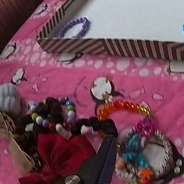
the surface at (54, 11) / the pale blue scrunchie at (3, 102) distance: 28.0 centimeters
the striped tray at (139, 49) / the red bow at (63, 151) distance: 16.0 centimeters
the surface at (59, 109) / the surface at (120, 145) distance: 9.7 centimeters
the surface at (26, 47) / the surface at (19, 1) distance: 30.7 centimeters
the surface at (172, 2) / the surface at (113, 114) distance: 24.0 centimeters
